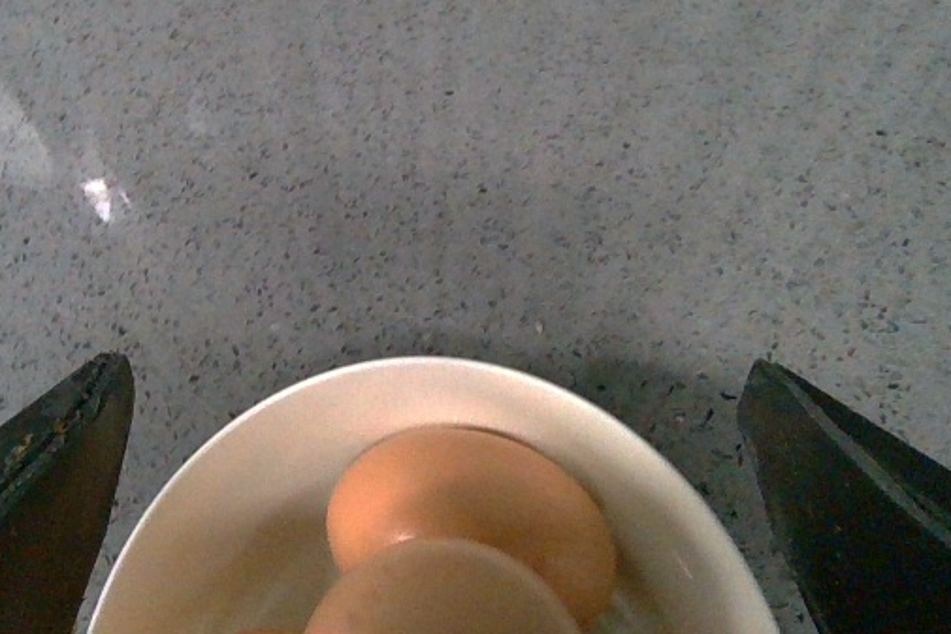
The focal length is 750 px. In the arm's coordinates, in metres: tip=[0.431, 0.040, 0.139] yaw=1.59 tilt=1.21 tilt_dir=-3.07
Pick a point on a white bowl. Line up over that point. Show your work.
White bowl: at (226, 554)
Spot straight below the gripper: (434, 501)
Offset right in the picture ≈ -0.041 m
Offset up in the picture ≈ -0.006 m
Picture right, in the arm's axes = (cos(yaw), sin(yaw)) = (cos(1.59), sin(1.59)) = (-0.019, 1.000)
Picture up, in the arm's axes = (-sin(yaw), cos(yaw)) = (-1.000, -0.019)
Move = offset right × picture right + offset up × picture up = -0.041 × (-0.019, 1.000) + (-0.006) × (-1.000, -0.019) = (0.007, -0.041) m
New position = tip + move = (0.431, 0.040) + (0.007, -0.041) = (0.438, -0.001) m
Length of the move = √(0.007² + (-0.041)²) = 0.042 m
Lined up to begin with (within 0.02 m)? 0.042 ≥ 0.02, so no
